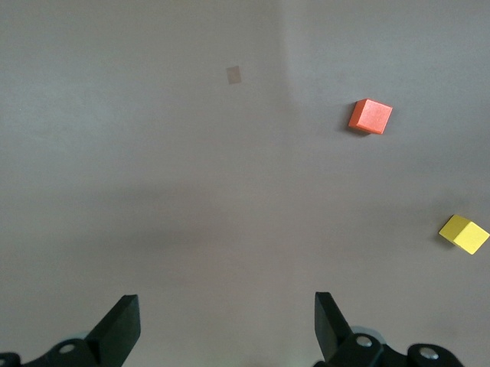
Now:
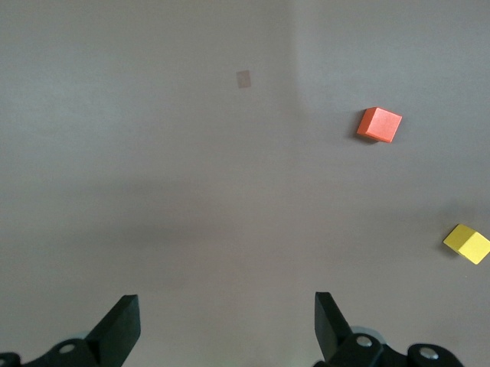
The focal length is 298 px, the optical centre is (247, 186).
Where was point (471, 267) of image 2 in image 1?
[467, 257]
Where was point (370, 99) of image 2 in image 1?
[361, 92]
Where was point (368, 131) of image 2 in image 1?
[359, 123]
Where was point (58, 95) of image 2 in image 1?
[50, 95]
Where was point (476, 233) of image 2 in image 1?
[471, 223]
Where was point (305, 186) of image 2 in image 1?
[298, 181]
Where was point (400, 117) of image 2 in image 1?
[390, 108]
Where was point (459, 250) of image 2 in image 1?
[455, 240]
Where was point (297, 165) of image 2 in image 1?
[290, 159]
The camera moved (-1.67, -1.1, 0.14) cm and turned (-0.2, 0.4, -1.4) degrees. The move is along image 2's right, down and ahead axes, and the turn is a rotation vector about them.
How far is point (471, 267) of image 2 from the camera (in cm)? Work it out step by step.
Match in image 1: (467, 257)
Lens distortion: small
Without the rotation = (467, 257) rotated by (0.2, -0.4, 1.4) degrees = (462, 261)
Disparity in x = 462 - 471 = -9 px, too small to triangulate
Depth by eye ≈ 61.2 cm
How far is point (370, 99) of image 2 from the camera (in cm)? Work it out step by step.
Match in image 1: (361, 92)
Lens distortion: small
Without the rotation = (361, 92) rotated by (0.2, -0.4, 1.4) degrees = (361, 94)
Disparity in x = 361 - 370 = -9 px, too small to triangulate
Depth by eye ≈ 54.6 cm
